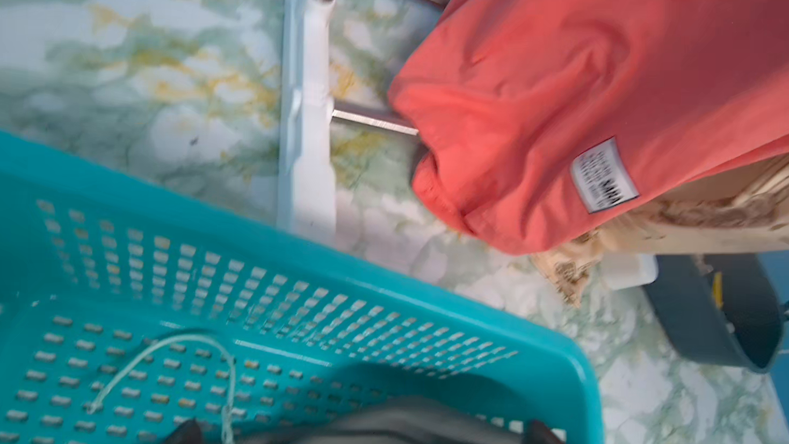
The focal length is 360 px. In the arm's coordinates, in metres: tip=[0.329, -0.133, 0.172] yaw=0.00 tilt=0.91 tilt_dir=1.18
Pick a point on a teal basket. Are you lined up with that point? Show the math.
Teal basket: at (9, 265)
Where the gripper would land if lowered vertically: (245, 403)
Gap right in the image ≈ -0.120 m
Gap up in the image ≈ 0.060 m
Image right, in the arm's axes = (cos(yaw), sin(yaw)) = (cos(0.00), sin(0.00)) = (1.000, 0.000)
Image up, in the arm's axes = (-sin(yaw), cos(yaw)) = (0.000, 1.000)
Move = gap right * image right + gap up * image up = -0.120 * (1.000, 0.000) + 0.060 * (0.000, 1.000) = (-0.120, 0.060) m
Target = tip + move = (0.329, -0.133) + (-0.120, 0.060) = (0.209, -0.073) m
Distance to move = sqrt((-0.120)^2 + 0.060^2) = 0.134 m
Lined up (within 0.02 m)? 0.134 >= 0.02, so no
